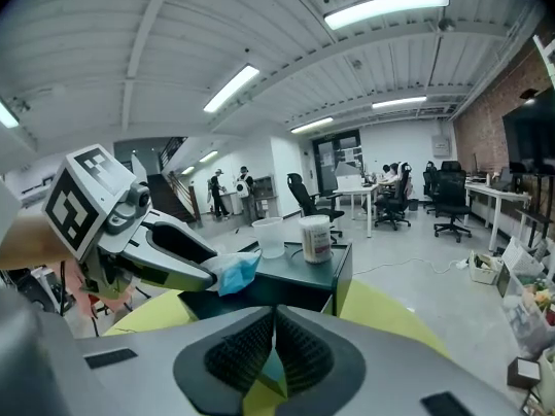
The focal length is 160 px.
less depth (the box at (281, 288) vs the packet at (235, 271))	The packet
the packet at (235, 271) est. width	5.5 centimeters
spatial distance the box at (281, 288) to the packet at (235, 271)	12.0 centimeters
